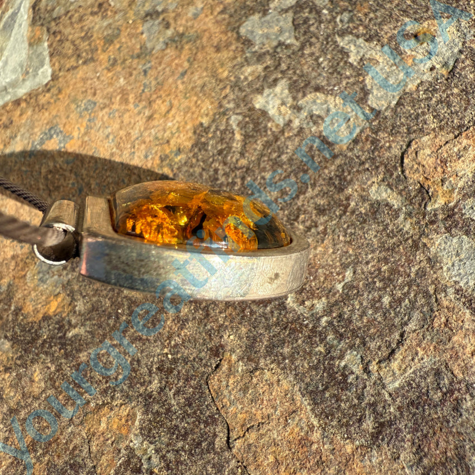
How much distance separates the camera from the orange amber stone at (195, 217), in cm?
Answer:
9.9cm
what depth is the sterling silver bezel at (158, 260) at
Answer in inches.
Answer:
3.7in
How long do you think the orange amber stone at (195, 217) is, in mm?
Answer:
26mm
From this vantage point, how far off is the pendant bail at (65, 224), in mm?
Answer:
101mm
